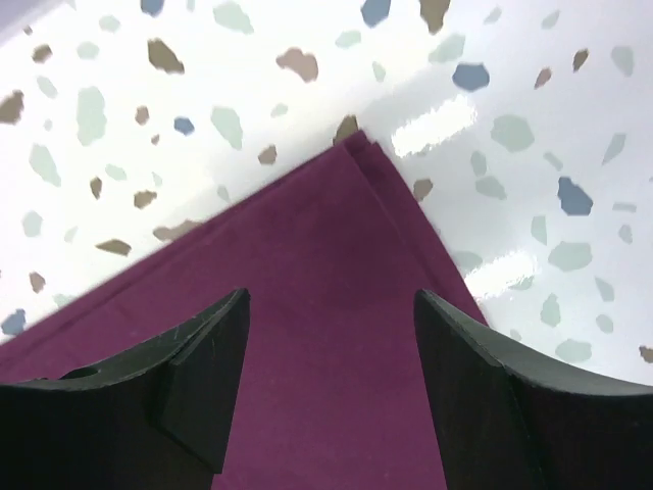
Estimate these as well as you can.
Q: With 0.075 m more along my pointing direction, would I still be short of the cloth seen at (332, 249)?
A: No
